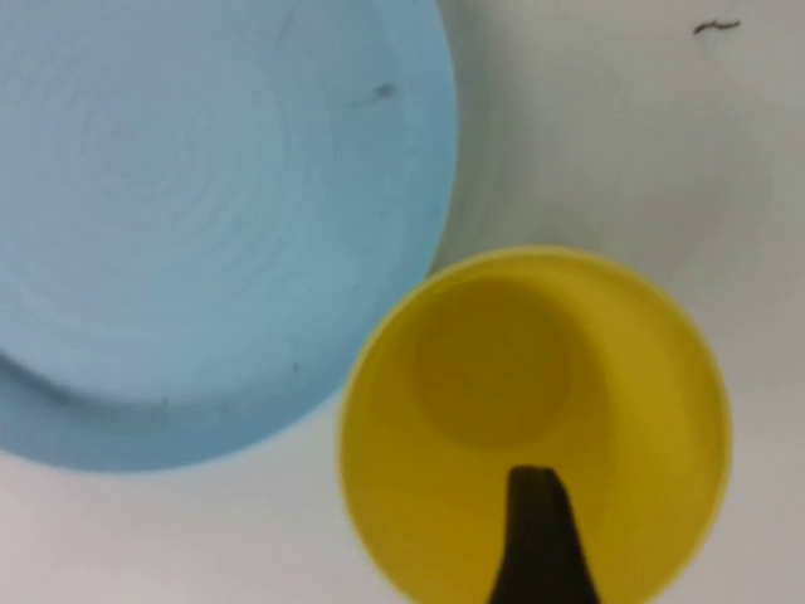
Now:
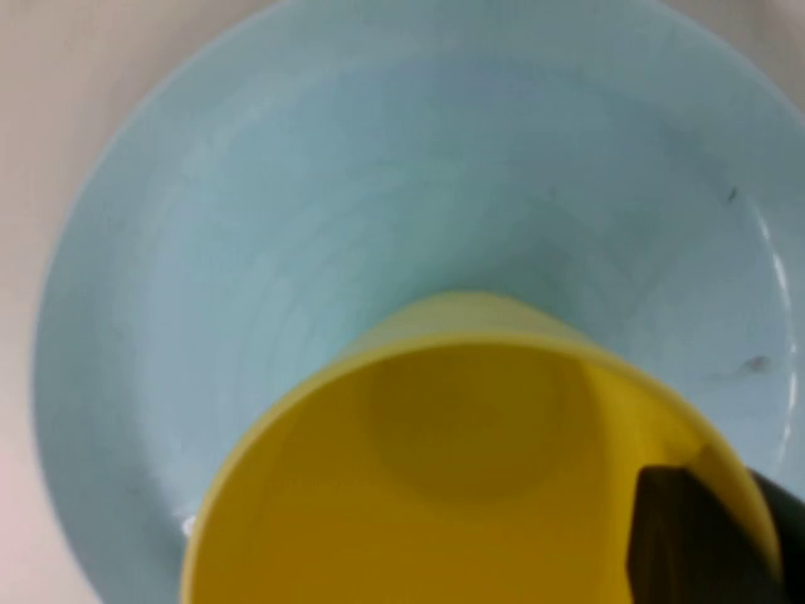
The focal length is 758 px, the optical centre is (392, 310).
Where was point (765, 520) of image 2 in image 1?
on the gripper
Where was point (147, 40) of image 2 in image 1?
out of view
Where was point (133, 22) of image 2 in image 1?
out of view
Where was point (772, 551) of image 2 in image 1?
on the gripper
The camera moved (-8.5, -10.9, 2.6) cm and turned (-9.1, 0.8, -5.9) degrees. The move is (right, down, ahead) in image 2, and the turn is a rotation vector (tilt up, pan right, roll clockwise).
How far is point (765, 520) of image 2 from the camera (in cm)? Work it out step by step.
Match in image 1: it moves with the camera, so can't triangulate
Depth ≈ 9.6 cm
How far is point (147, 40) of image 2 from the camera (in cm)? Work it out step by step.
Match in image 1: out of view, so can't triangulate
Depth ≈ 18.9 cm
